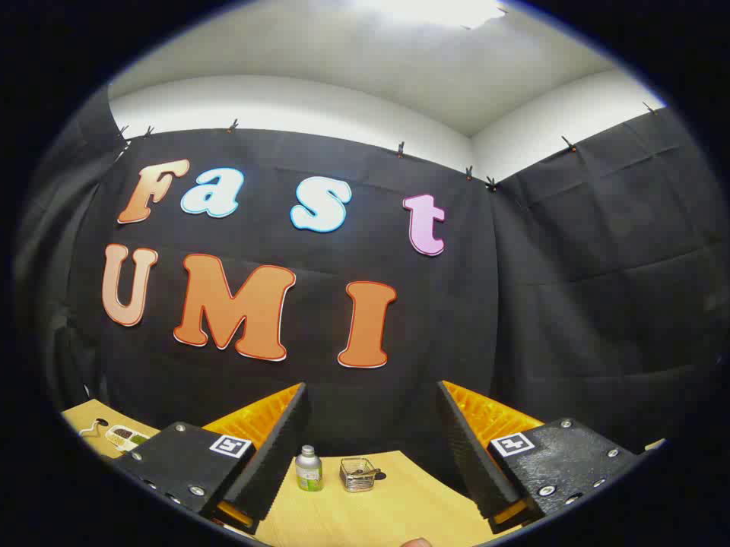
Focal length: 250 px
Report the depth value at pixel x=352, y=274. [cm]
74.2

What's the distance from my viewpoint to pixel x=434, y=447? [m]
0.639

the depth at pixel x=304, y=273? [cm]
70.2

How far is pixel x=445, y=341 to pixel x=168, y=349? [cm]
88.4

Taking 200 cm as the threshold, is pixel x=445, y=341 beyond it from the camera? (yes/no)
No.

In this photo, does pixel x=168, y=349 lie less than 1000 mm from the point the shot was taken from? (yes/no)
Yes.

